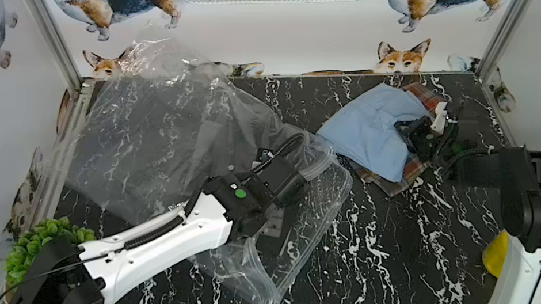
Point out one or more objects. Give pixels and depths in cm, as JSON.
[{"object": "red plaid shirt", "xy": [430, 102], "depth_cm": 114.1}, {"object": "clear plastic vacuum bag", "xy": [170, 121], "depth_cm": 114.8}, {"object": "green potted plant", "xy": [60, 228], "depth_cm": 75.9}]
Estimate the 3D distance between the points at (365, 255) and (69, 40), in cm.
92.9
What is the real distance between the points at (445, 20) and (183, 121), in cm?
74.7
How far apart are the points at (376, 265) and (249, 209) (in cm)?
45.3
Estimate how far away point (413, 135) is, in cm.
94.9
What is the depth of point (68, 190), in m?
1.012
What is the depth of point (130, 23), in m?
1.125
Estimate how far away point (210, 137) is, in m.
1.061
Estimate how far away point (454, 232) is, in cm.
93.6
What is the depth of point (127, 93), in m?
1.147
